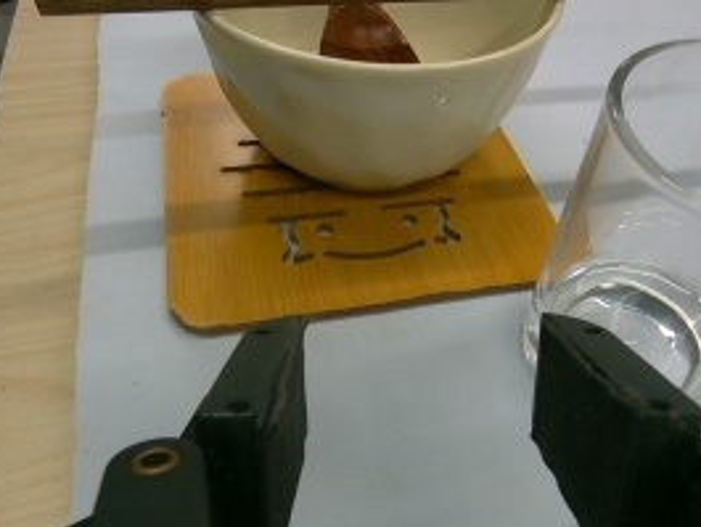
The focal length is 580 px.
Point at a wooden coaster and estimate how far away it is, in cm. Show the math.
Pixel: (287, 244)
Opposite edges: (168, 202), (535, 192)
Apparent size = √((535 - 168)² + (202 - 192)²) = 367 px
Actual size ≈ 13.9 cm
Depth = focal length × actual size / apparent size = 580 × 13.9 / 367 = 22.0 cm
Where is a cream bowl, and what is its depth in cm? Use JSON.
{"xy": [369, 125], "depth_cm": 16.5}
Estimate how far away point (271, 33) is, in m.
0.224
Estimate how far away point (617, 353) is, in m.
0.084
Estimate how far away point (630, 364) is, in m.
0.081
